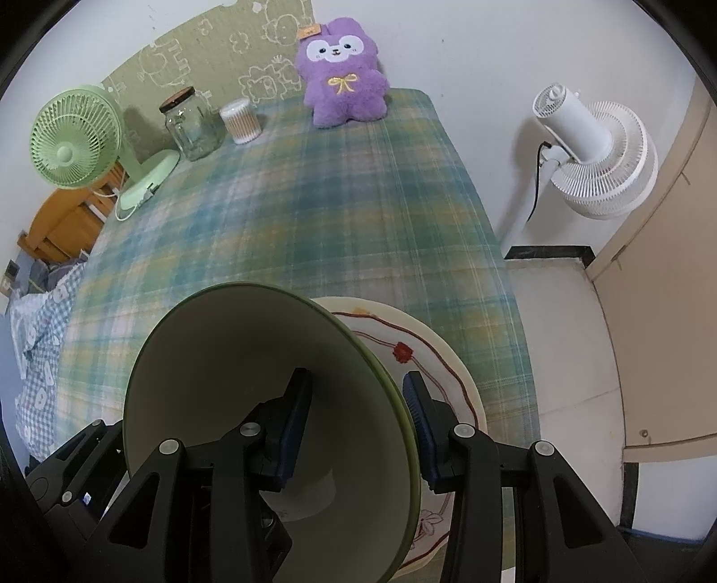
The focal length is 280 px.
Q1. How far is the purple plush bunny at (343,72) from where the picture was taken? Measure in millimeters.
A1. Roughly 303 mm from the viewpoint.

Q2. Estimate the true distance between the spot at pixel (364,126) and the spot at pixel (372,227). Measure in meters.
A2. About 0.217 m apart.

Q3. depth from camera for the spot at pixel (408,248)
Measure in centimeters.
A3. I'd say 25.7 cm.

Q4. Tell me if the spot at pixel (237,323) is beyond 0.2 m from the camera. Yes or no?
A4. No.

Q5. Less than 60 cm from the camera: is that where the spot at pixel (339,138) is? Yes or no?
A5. Yes.

